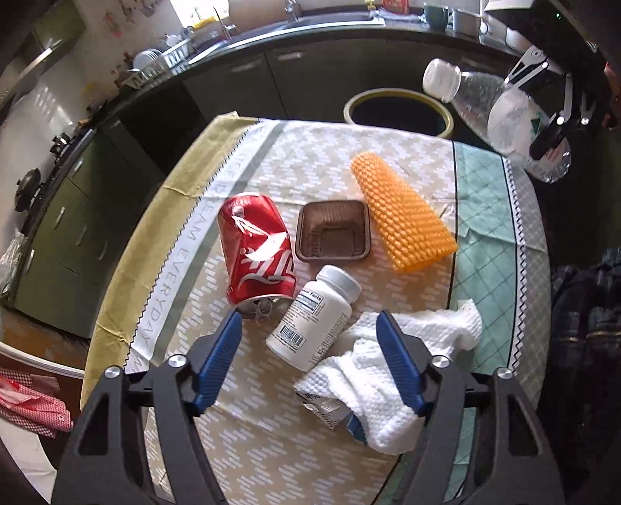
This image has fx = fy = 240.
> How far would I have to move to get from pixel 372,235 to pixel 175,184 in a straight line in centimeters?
31.4 cm.
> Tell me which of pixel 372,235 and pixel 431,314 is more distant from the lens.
Pixel 372,235.
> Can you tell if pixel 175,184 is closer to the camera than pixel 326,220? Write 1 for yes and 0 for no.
0
